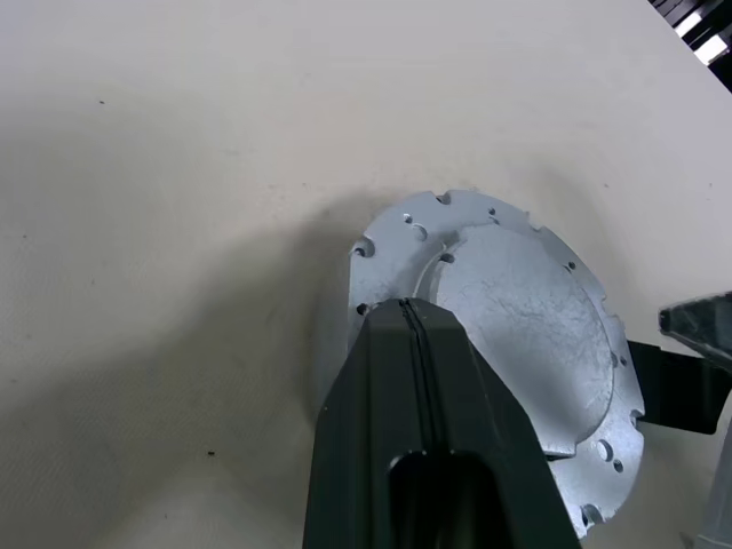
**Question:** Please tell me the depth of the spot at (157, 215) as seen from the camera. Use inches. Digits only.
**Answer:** 4.8

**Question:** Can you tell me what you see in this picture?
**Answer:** A silvery round metal part with holes and notches around its rim sits on a pale surface, with dark gripper fingers reaching in from the bottom and right.

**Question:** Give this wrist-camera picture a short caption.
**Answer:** Round metal part beneath a gripper

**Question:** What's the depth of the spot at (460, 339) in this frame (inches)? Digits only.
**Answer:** 2.9

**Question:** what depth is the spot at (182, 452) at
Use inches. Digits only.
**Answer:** 4.1

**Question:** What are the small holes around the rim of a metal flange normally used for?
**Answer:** Fastening it with screws or bolts

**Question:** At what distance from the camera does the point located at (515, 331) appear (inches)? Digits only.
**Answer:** 4.4

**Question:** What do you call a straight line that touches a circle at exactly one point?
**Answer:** It is called a tangent.

